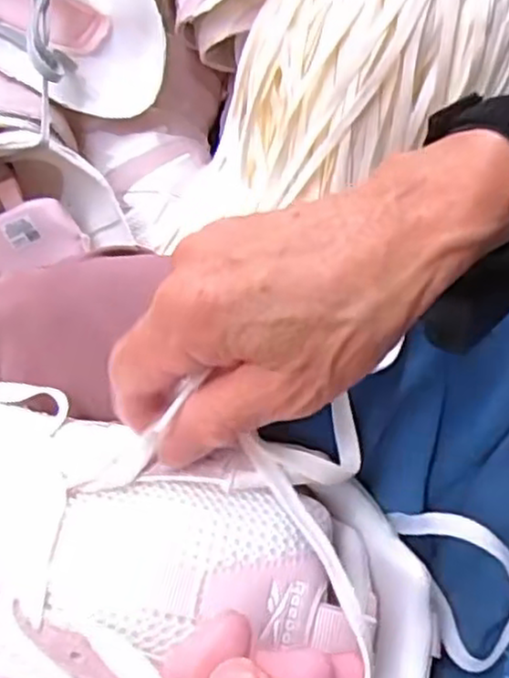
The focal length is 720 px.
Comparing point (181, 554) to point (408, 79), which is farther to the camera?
point (408, 79)

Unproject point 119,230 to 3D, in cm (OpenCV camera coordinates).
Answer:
(-10.8, -8.8, 57.4)

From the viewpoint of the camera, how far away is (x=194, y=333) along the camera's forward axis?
0.225 meters

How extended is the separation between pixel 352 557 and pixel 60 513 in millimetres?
124

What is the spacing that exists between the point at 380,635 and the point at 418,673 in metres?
0.019

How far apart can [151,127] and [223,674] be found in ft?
1.679

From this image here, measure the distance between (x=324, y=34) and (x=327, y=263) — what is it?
343 mm

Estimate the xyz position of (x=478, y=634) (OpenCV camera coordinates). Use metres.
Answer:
(0.096, 0.125, 0.327)

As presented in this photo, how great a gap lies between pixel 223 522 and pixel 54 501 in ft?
0.199

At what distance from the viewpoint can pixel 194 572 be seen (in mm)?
263

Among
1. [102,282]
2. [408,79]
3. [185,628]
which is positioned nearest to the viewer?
[185,628]

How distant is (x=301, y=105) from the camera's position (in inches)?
20.23

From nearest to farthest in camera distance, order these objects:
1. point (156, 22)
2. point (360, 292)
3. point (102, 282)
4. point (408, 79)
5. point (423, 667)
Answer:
point (360, 292), point (423, 667), point (102, 282), point (408, 79), point (156, 22)

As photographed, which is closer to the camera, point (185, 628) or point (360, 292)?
point (360, 292)

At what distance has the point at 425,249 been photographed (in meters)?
0.216

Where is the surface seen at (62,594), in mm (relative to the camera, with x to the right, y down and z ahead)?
(-64, 85, 255)

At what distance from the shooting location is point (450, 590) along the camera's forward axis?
333 mm

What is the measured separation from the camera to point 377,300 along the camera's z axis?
0.217m

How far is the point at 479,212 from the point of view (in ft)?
0.702

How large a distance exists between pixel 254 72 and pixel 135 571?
1.323ft

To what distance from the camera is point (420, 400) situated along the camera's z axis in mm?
306

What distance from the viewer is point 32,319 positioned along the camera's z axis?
33.2 centimetres

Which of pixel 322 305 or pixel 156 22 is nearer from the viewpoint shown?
pixel 322 305
